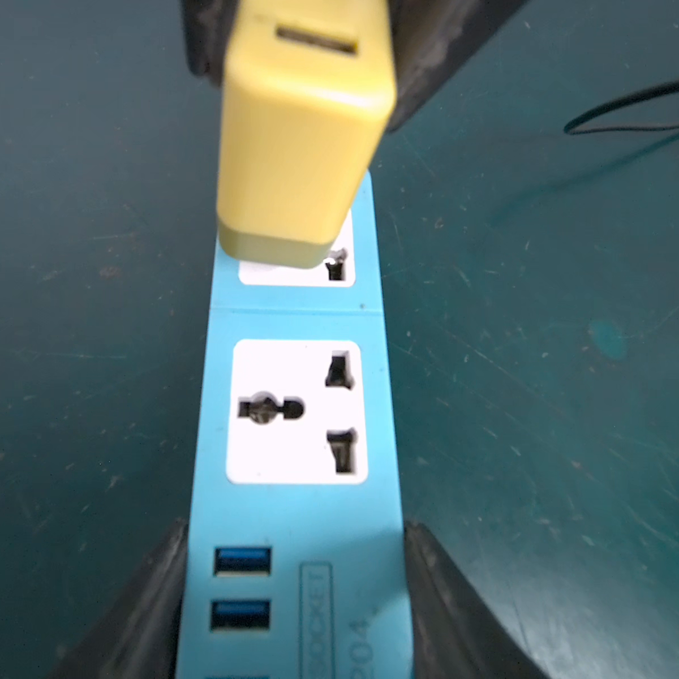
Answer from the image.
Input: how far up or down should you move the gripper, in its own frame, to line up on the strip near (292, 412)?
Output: Go 0.028 m up.
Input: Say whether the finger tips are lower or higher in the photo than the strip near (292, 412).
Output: In the photo, the finger tips appear lower than the strip near (292, 412).
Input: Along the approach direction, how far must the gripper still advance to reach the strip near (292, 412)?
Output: Estimated 0.015 m.
